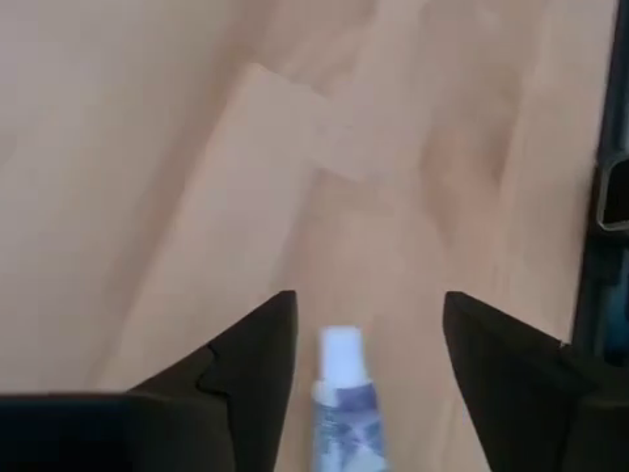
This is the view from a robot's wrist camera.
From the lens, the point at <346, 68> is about 21.0 cm away.
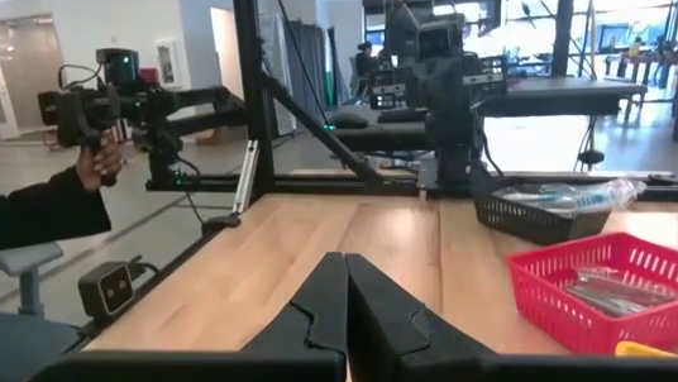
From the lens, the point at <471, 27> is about 64.2 cm away.
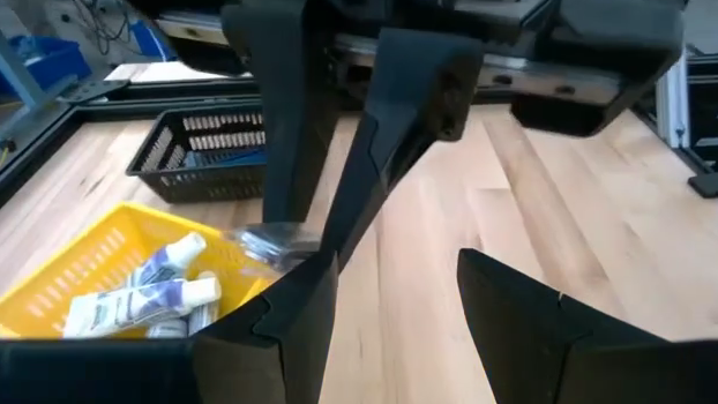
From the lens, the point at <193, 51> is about 16.6 cm away.
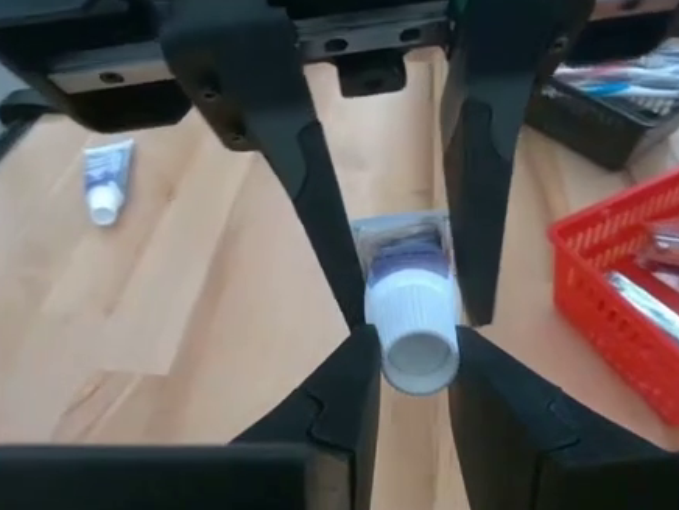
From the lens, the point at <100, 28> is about 12.8 cm away.
